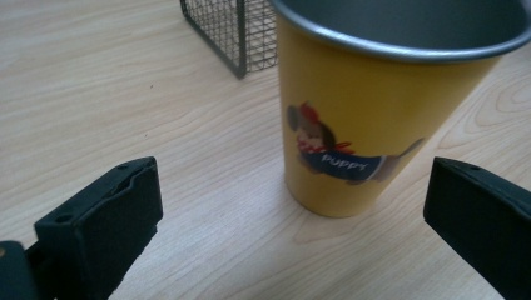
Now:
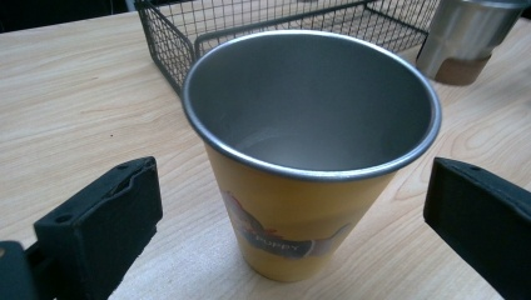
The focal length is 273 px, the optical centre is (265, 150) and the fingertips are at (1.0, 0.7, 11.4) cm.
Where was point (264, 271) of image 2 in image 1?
[315, 206]
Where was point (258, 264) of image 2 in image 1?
[310, 198]
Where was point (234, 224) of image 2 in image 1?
[292, 153]
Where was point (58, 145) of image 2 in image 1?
[101, 95]
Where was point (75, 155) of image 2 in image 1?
[119, 104]
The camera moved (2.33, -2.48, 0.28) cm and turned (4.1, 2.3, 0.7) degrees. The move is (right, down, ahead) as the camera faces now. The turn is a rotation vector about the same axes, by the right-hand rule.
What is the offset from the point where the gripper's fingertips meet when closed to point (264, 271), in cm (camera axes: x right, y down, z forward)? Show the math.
Same point in image 1: (315, 206)
Lens distortion: small
With the camera's turn undone = (315, 206) rotated by (-4.1, -2.3, -0.7) degrees = (305, 226)
Disparity in y = 226 − 271 = -45 px
Pixels from centre = 226 − 150 = 76 px
Depth = (focal length × move down − pixels from centre × move ahead) / disparity = (273 × (-2.48) − 76 × 0.28) / (-45) = (-677.04 − 21.28) / (-45) = -698.32 / (-45) = 15.5 cm
Right of the camera = (x − centre x) × depth / focal length = (264 − 265) × 15.5 / 273 = -0.1 cm
Down from the camera = (y − centre y) × depth / focal length = (271 − 150) × 15.5 / 273 = 6.9 cm
From the fingertips = (right, down, depth) − fingertips = (-0.1, 6.9, 15.5) − (1.0, 0.7, 11.4) = (-1.1, 6.2, 4.1) cm
Would closing now pinch that exact spot? no
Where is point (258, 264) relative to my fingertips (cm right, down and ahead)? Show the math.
Same point in image 1: (310, 198)
Lens distortion: small
With the camera's turn undone = (310, 198) rotated by (-4.1, -2.3, -0.7) degrees = (300, 218)
Disparity in y = 218 − 264 = -46 px
Pixels from centre = 218 − 150 = 68 px
Depth = (focal length × move down − pixels from centre × move ahead) / disparity = (273 × (-2.48) − 68 × 0.28) / (-46) = (-677.04 − 19.04) / (-46) = -696.08 / (-46) = 15.1 cm
Right of the camera = (x − centre x) × depth / focal length = (258 − 265) × 15.1 / 273 = -0.4 cm
Down from the camera = (y − centre y) × depth / focal length = (264 − 150) × 15.1 / 273 = 6.3 cm
From the fingertips = (right, down, depth) − fingertips = (-0.4, 6.3, 15.1) − (1.0, 0.7, 11.4) = (-1.4, 5.6, 3.7) cm
Would closing now pinch that exact spot? no
